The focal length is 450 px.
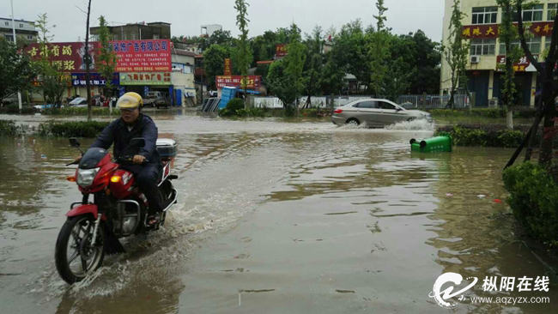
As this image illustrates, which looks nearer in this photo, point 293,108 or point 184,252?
point 184,252

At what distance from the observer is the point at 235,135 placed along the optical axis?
17.4 meters

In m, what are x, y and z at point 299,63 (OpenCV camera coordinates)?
(1.49, -6.96, 33.31)

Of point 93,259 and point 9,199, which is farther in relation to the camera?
point 9,199

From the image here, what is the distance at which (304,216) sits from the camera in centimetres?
584

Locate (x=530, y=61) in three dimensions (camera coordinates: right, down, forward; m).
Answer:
(3.70, -1.41, 6.61)

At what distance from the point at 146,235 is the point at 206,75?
5937 centimetres

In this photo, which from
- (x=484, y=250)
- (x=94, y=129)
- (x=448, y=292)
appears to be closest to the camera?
(x=448, y=292)

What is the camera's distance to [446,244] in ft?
15.6

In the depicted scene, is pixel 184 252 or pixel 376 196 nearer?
pixel 184 252

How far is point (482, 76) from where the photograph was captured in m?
40.0

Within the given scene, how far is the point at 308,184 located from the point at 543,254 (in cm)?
407

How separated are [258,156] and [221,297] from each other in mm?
7946

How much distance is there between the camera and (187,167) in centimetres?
992

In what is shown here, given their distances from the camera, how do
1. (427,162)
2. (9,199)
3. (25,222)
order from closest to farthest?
1. (25,222)
2. (9,199)
3. (427,162)

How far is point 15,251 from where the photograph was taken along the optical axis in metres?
4.67

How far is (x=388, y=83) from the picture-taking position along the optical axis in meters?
32.5

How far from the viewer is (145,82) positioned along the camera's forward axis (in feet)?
154

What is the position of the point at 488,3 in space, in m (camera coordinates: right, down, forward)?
(17.07, -12.58, 36.75)

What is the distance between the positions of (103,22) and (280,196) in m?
26.1

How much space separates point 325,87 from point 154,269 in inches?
1654

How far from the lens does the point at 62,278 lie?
3689mm

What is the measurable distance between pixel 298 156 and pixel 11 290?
322 inches
